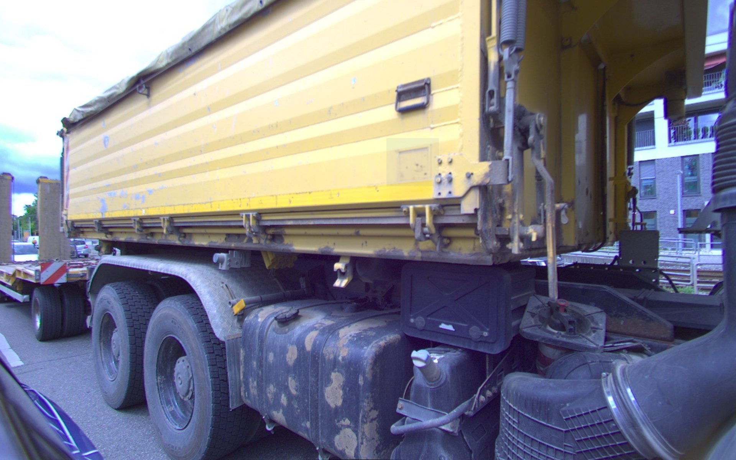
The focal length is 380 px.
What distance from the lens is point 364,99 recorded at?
1436 millimetres

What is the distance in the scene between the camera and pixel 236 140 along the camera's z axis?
1.63 m

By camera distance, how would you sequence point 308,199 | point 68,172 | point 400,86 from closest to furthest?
1. point 400,86
2. point 308,199
3. point 68,172

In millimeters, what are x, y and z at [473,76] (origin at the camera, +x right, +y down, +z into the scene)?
(332, -445, 1147)

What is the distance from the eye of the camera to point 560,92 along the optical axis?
47.8 inches

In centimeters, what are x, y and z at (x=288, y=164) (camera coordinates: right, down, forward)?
(-36, -31, 189)

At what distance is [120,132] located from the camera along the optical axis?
9.67 feet

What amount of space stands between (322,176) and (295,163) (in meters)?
0.17

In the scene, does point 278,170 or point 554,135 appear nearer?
point 554,135

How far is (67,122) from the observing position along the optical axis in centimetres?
396

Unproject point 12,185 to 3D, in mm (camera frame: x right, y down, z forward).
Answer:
(-10869, -1312, 11883)

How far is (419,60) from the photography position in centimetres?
108

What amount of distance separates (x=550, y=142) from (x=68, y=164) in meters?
4.61

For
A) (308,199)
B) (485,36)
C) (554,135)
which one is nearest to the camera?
(485,36)

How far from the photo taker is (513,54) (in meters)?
1.00

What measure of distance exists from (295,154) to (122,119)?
1.88 m

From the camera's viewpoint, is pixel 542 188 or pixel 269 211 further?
pixel 269 211

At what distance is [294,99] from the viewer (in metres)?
1.51

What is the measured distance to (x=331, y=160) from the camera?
1.51 metres

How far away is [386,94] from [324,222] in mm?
542

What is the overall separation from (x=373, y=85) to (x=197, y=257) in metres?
1.98

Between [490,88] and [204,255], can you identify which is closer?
[490,88]

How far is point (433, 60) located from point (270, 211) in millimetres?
856
